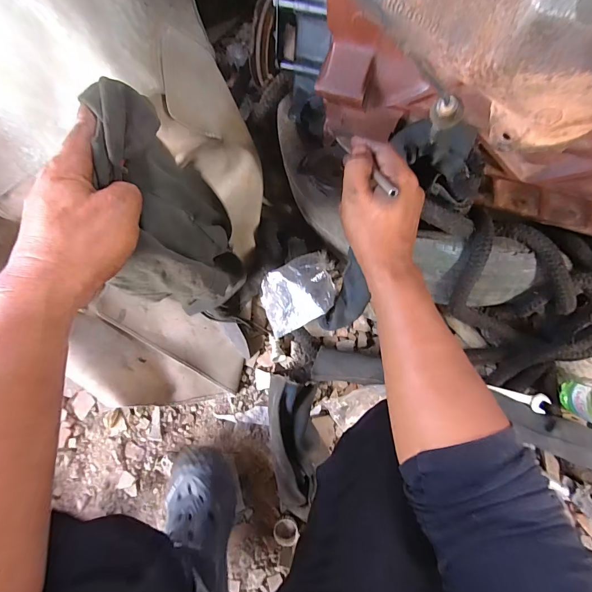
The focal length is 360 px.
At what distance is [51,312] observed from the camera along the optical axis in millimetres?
200

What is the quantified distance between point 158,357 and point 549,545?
0.603m

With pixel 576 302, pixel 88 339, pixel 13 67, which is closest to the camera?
pixel 13 67

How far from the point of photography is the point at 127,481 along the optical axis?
64.7 centimetres

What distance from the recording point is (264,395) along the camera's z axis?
0.656 meters

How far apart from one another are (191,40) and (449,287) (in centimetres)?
54.0

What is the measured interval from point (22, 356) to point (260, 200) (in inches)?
19.33

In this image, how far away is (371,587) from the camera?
289mm

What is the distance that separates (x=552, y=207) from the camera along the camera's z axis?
51.7cm

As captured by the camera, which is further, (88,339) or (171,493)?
(88,339)

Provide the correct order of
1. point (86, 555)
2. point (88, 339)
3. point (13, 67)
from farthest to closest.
point (88, 339)
point (13, 67)
point (86, 555)

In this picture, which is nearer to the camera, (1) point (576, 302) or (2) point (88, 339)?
(1) point (576, 302)

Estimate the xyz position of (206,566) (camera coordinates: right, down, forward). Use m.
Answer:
(-0.126, 0.380, 0.510)

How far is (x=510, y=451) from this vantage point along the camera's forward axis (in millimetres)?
254

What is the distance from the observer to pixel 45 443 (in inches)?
7.73

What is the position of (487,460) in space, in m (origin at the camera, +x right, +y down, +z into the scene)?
(0.134, 0.114, 0.251)

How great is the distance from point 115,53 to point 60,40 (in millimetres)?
55

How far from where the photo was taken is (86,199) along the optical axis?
0.721ft

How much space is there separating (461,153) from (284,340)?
0.407 metres

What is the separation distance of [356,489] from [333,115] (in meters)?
0.470

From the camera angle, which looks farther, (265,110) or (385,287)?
(265,110)

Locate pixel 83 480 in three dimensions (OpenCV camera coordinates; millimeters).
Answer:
(-387, 335, 661)

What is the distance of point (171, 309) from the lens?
2.243 ft
